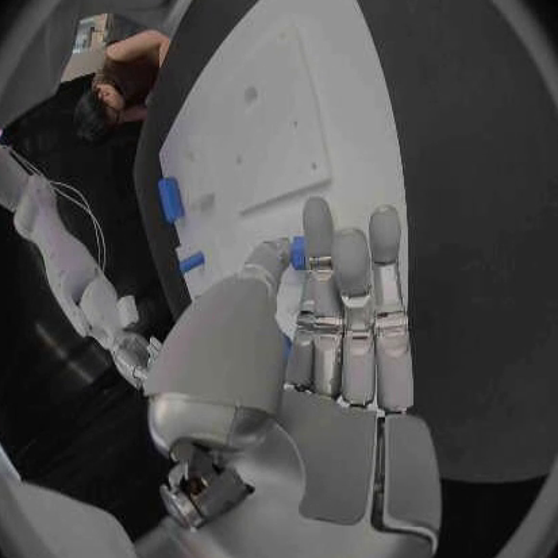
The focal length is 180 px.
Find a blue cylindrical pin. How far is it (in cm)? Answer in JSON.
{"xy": [169, 192], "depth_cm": 25.9}
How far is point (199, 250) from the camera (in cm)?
28.2
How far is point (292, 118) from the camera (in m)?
0.119
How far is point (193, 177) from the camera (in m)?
0.204
